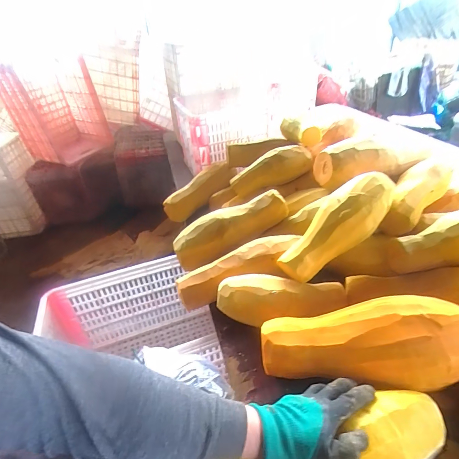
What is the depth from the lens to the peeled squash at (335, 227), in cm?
61.7
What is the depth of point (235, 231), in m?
0.756
